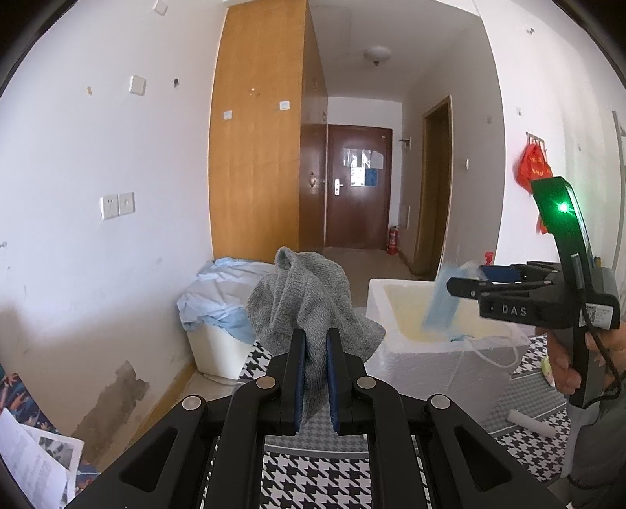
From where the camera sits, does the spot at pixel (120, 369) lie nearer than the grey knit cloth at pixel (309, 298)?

No

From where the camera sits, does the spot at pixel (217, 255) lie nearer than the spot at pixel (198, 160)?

No

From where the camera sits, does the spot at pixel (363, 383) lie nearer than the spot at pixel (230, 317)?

Yes

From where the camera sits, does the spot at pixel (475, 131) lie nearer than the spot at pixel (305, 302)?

No

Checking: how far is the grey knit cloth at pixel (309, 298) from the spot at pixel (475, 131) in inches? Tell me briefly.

It's about 78.3 inches.

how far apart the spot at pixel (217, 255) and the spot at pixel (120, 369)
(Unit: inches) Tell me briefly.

I get 39.2 inches.

